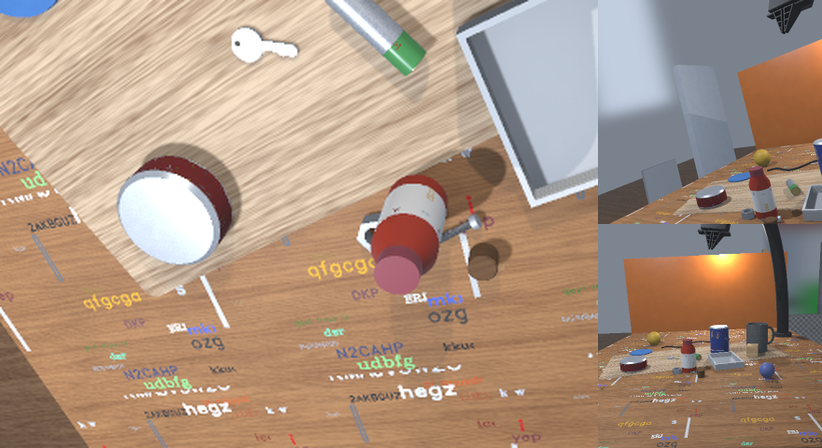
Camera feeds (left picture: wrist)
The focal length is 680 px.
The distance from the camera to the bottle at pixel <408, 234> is 0.435 m.
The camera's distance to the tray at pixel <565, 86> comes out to 0.433 m.
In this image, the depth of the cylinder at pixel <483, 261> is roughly 0.495 m.
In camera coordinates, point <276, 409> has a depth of 0.669 m.
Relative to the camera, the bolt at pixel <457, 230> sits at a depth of 0.503 m.
